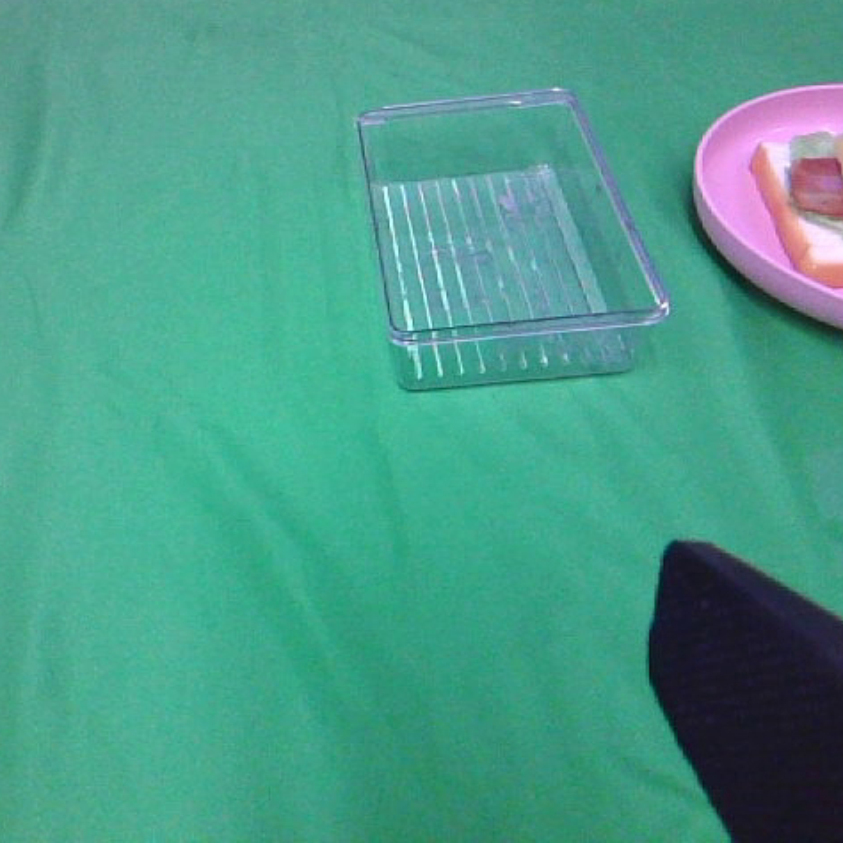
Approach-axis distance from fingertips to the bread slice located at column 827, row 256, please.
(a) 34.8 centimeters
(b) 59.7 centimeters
a
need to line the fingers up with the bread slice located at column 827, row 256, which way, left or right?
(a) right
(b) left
a
